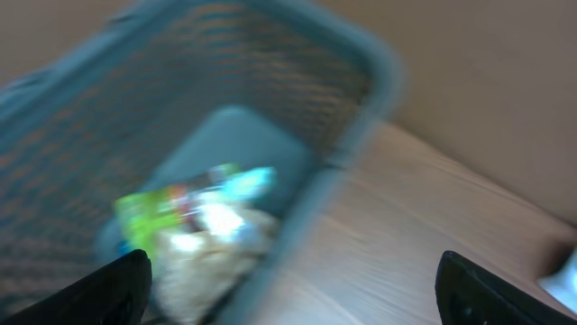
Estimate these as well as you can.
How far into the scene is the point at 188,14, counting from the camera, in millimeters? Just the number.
380

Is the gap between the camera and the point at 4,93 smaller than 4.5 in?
Nope

